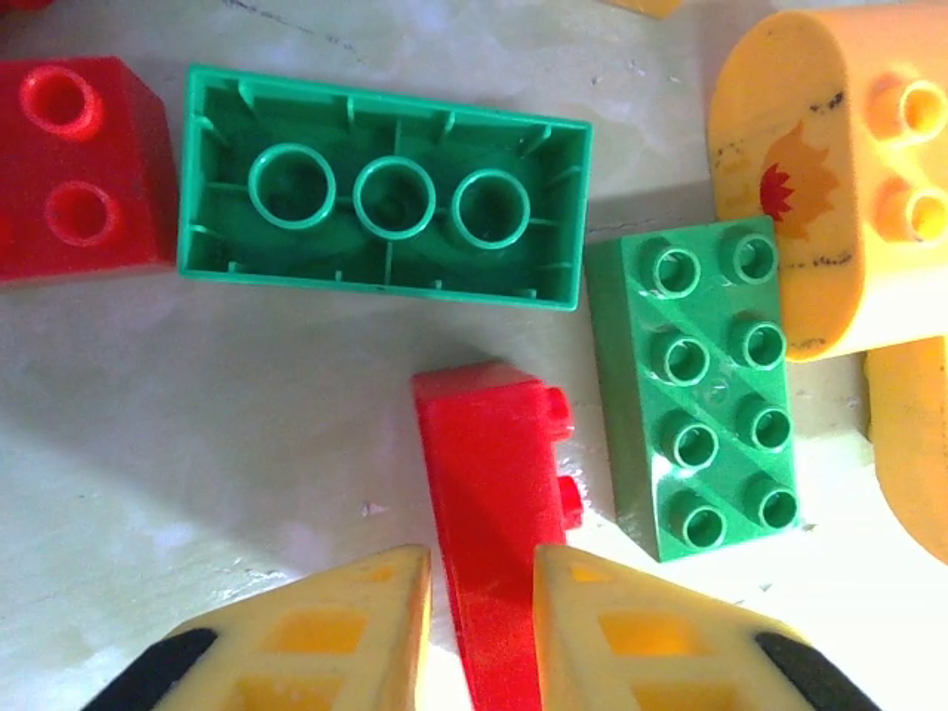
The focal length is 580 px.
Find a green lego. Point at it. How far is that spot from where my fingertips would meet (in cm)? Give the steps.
Where the fingertips would meet: at (480, 537), depth ≈ 9.5 cm
Green lego: at (366, 203), depth ≈ 10.0 cm
Ahead = object depth - fingertip depth = 10.0 - 9.5 = 0.5 cm
Right of the fingertips ≈ -2.0 cm
Down from the fingertips ≈ -5.6 cm
Distance = √(ahead² + right² + down²) = √(0.5² + (-2.0)² + (-5.6)²) = 6.0 cm
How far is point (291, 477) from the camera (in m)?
0.116
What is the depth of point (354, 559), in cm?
12.0
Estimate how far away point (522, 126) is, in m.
0.096
